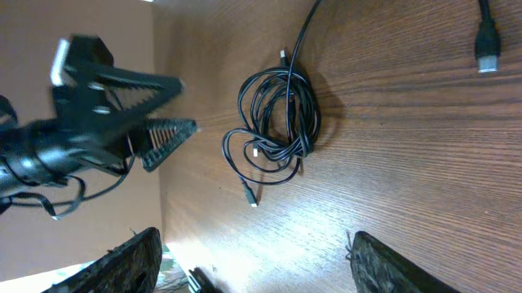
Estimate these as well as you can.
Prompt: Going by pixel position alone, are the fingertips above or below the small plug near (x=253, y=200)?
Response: Below.

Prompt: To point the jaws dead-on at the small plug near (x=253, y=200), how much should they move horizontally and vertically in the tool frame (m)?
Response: 0.009 metres to the left and 0.152 metres down.

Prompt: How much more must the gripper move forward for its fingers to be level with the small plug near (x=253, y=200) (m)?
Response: Approximately 0.233 metres.

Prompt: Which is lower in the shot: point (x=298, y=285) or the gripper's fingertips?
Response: Point (x=298, y=285).

